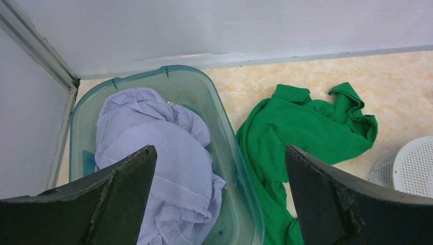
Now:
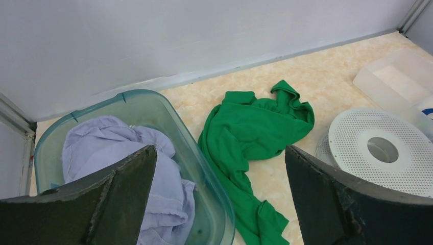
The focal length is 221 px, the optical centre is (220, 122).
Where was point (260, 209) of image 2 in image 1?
[291, 227]
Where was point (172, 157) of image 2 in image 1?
[206, 146]
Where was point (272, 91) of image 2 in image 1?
[330, 93]
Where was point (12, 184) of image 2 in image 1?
[51, 137]
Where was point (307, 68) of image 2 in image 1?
[378, 72]
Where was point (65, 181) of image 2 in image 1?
[96, 151]
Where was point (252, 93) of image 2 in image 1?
[307, 91]
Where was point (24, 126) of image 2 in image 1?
[68, 81]
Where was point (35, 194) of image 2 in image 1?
[69, 152]
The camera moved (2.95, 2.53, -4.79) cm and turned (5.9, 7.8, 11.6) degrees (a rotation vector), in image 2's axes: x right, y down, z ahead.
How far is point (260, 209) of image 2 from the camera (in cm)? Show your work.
In image 1: (291, 227)
Lens distortion: small
Without the rotation = (291, 227) rotated by (-5.9, -7.8, -11.6) degrees = (284, 237)
Shift in y = 237 − 209 = 28 px
Pixels from centre = 237 − 122 = 115 px
Depth = (focal length × move down − pixels from centre × move ahead) ÷ shift = (221 × 2.53 − 115 × (-4.79)) ÷ 28 = (559.13 − (-550.85)) ÷ 28 = 1109.98 ÷ 28 = 39.6 cm
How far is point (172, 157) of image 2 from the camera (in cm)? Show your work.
In image 1: (206, 146)
Lens distortion: small
Without the rotation = (206, 146) rotated by (-5.9, -7.8, -11.6) degrees = (183, 175)
Shift in y = 175 − 157 = 18 px
Pixels from centre = 175 − 122 = 53 px
Depth = (focal length × move down − pixels from centre × move ahead) ÷ shift = (221 × 2.53 − 53 × (-4.79)) ÷ 18 = (559.13 − (-253.87)) ÷ 18 = 813 ÷ 18 = 45.2 cm
